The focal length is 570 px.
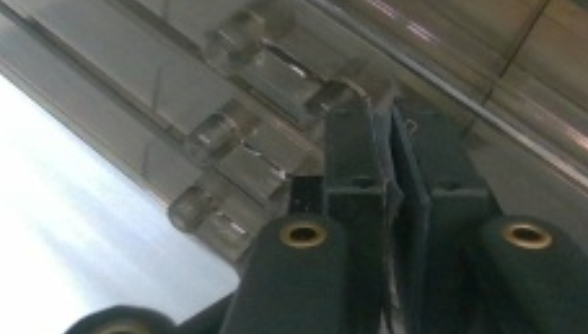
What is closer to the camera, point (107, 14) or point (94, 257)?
point (107, 14)

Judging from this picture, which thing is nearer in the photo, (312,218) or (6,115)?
(312,218)

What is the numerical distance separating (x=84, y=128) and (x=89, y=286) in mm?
51

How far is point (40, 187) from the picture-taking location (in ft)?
0.59

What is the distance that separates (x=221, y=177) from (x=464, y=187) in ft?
0.28

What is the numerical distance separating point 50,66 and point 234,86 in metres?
0.09

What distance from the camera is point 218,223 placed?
0.551ft

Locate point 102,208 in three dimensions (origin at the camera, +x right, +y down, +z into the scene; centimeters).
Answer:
(-5.9, 1.2, 18.1)

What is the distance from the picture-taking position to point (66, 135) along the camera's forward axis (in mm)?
191

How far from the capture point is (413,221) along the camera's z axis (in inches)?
3.11

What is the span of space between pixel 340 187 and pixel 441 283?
0.02m

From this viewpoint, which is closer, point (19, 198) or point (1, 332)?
point (1, 332)

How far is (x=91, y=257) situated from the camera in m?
0.17

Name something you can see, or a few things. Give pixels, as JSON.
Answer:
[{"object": "drawer box", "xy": [558, 27]}]

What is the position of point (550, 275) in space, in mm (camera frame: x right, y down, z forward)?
(29, 12, 62)

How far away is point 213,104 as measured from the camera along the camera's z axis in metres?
0.14

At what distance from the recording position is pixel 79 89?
174 mm

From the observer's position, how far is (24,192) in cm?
17.7
